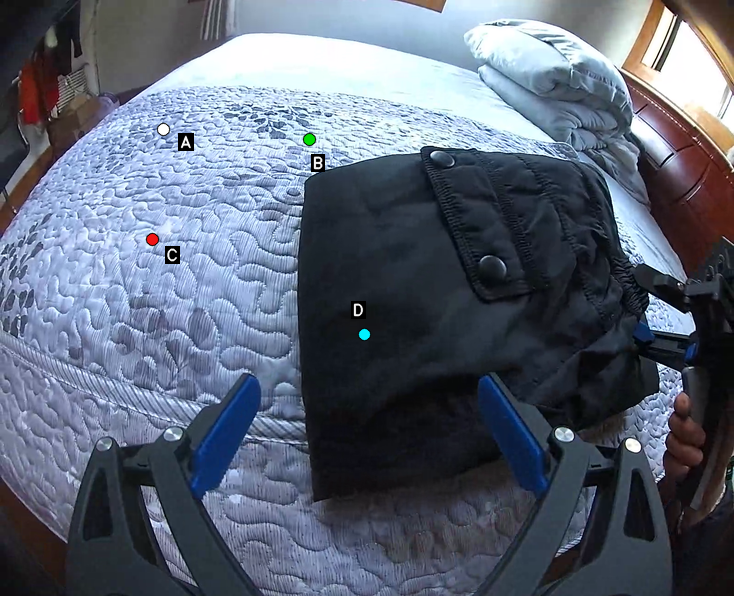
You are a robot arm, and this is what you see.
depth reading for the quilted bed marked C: 0.180 m
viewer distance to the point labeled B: 0.317 m
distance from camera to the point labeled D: 0.164 m
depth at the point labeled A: 0.283 m
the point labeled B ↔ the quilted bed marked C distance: 0.234 m
